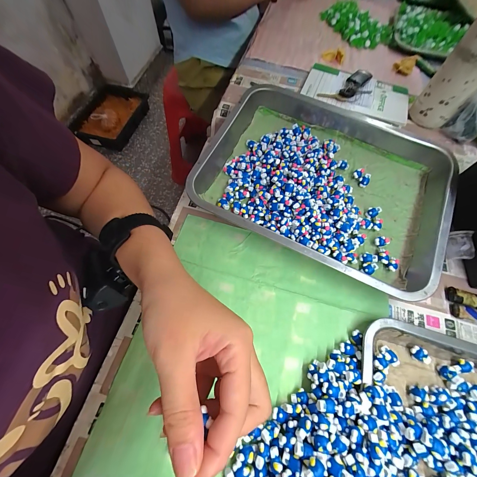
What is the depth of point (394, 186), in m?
0.332
